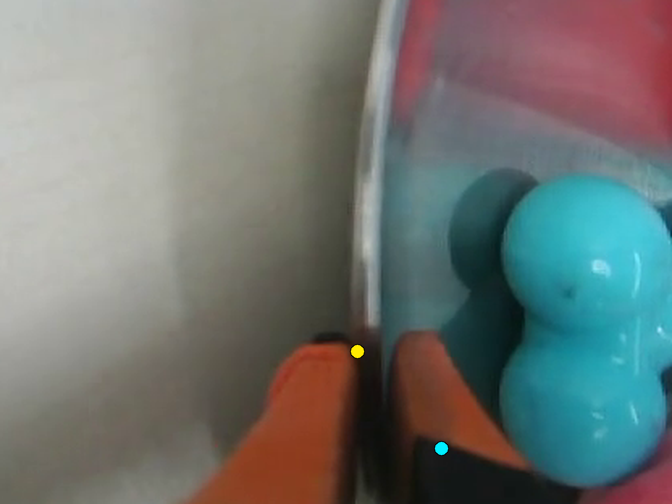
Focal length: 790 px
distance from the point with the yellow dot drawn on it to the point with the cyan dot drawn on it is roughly 0.027 m
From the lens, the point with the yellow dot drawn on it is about 0.110 m away.
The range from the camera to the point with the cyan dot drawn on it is 0.085 m.
